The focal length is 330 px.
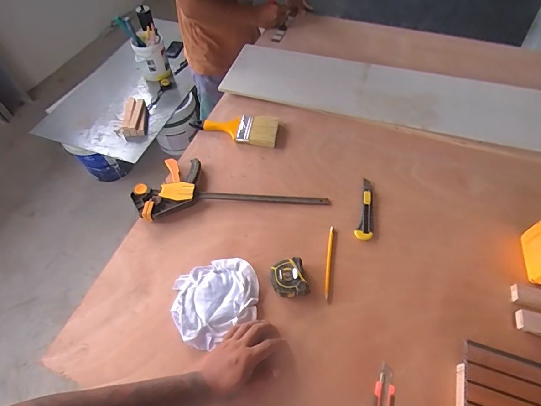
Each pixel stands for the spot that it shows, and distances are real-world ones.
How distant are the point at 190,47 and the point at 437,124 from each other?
1025 millimetres

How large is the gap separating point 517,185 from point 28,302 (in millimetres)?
2015

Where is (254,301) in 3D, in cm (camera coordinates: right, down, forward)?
(-3.1, 19.2, 64.4)

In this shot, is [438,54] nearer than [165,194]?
No

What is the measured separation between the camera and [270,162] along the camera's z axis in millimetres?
861

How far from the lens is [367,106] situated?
3.144 ft

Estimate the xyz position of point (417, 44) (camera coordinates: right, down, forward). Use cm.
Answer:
(50.8, -54.9, 115.0)

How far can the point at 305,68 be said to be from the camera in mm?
1041

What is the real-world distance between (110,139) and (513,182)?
5.696 feet

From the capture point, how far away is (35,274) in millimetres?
1689

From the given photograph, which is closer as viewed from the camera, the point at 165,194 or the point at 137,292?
the point at 137,292

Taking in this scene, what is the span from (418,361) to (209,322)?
0.383 metres

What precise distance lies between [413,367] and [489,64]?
987 mm

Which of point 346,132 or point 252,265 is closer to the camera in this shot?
point 252,265

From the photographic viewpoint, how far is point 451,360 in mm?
591

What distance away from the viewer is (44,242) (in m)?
1.759

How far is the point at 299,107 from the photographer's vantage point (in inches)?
37.54

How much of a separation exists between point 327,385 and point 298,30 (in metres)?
1.119

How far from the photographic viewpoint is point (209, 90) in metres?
1.429

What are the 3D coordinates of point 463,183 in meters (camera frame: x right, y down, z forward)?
(0.466, -0.048, 0.801)

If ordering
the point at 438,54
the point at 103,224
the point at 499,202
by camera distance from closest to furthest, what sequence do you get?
the point at 499,202 → the point at 438,54 → the point at 103,224

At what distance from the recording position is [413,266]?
0.689 meters

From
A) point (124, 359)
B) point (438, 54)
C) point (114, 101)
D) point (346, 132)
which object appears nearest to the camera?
point (124, 359)
